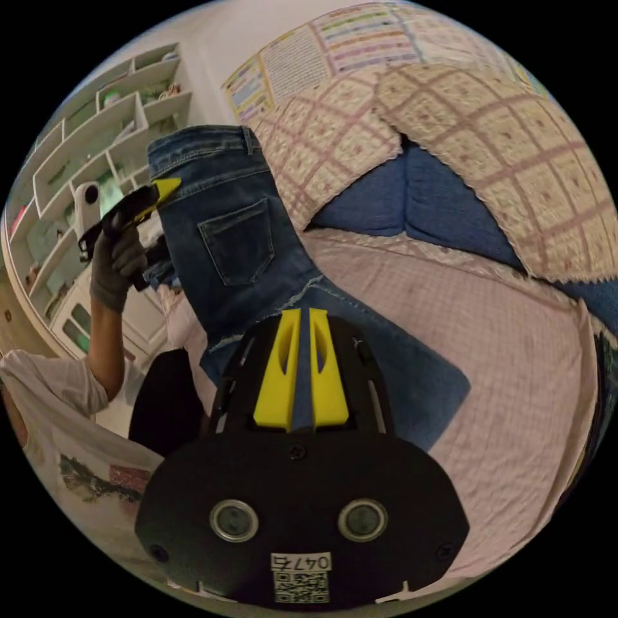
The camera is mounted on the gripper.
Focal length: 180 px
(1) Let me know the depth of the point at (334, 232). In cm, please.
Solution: 58.8 cm
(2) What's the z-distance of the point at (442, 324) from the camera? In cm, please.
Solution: 25.8 cm
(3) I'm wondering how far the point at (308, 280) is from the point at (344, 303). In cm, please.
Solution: 10.3 cm
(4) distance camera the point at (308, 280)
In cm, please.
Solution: 39.7 cm
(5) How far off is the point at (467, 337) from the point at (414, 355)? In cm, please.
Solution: 10.9 cm
